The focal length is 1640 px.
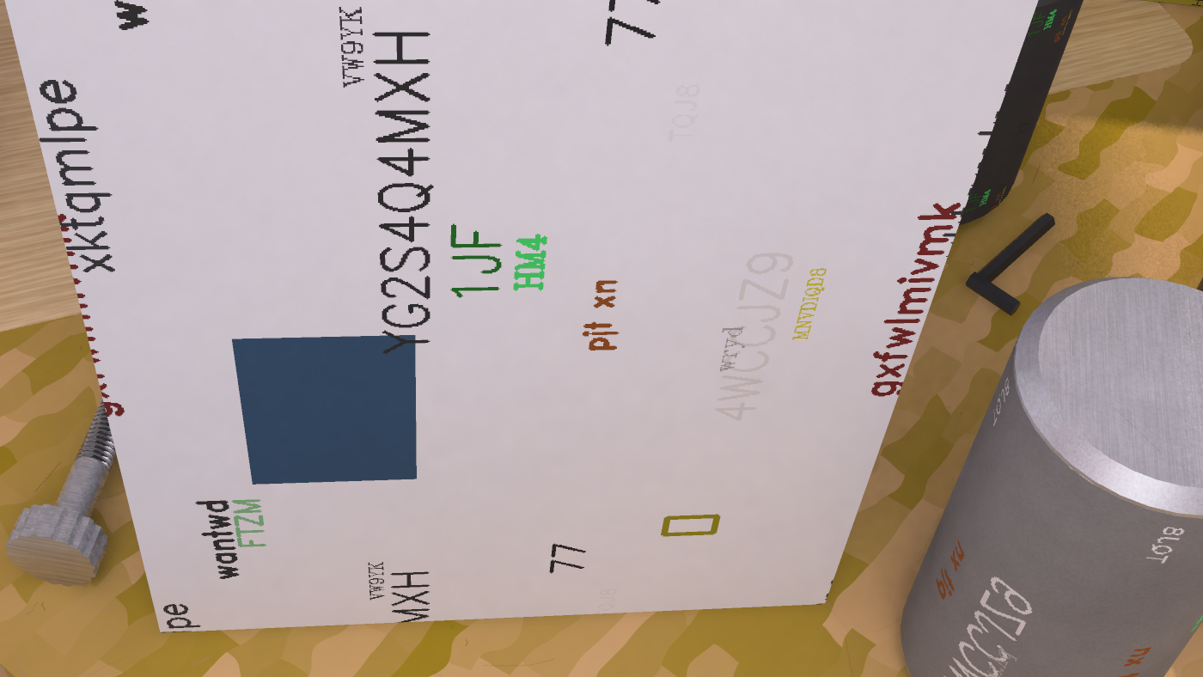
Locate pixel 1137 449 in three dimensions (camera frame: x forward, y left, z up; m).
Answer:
(0.340, -0.111, -0.023)

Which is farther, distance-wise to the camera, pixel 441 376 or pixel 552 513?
pixel 552 513

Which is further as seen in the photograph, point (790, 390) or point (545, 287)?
point (790, 390)

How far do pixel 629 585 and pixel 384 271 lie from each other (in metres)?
0.139

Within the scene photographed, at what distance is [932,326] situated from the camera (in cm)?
52.2

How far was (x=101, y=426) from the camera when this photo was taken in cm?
45.2

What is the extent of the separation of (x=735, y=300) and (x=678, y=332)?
15 millimetres

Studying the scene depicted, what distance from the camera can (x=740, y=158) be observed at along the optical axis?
0.317 m

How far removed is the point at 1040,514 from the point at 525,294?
4.80 inches

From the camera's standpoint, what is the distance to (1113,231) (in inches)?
21.92

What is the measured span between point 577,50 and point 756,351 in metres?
0.097

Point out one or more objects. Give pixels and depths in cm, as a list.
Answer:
- bolt (68, 525): 42.3 cm

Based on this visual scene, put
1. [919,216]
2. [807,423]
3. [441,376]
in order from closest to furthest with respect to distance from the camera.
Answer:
[919,216], [441,376], [807,423]

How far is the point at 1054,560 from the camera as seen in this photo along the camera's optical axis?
361 mm

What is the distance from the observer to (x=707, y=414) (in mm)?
379

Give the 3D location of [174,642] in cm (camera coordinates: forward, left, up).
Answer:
(42.9, 11.2, -7.9)

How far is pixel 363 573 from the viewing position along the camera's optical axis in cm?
41.7

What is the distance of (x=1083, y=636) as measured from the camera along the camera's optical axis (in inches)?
14.75
